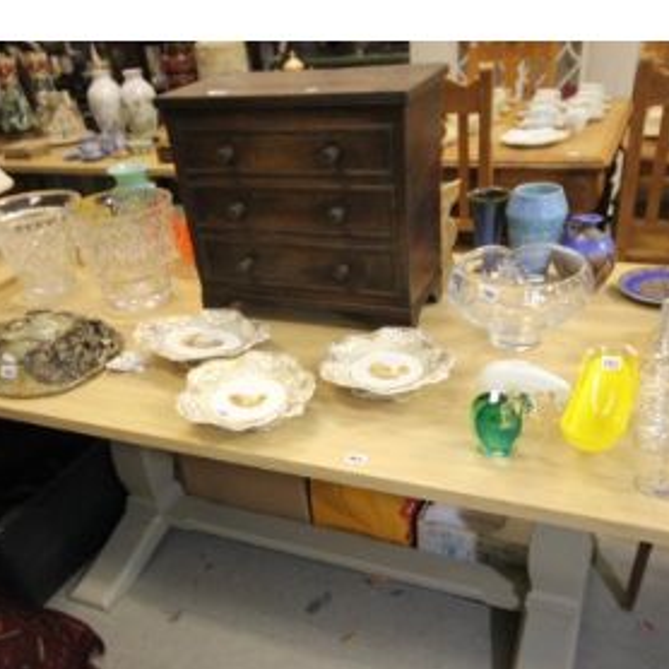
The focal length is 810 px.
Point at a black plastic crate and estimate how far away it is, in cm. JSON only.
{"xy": [13, 508], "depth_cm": 172.2}
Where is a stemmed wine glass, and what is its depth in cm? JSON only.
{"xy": [662, 422], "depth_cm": 106.2}
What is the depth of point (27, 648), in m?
1.688
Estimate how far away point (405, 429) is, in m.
1.156
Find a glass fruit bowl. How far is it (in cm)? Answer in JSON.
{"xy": [521, 289], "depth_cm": 135.4}
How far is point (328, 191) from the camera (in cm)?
126.7
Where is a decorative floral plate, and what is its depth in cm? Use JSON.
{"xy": [246, 391], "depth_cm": 121.8}
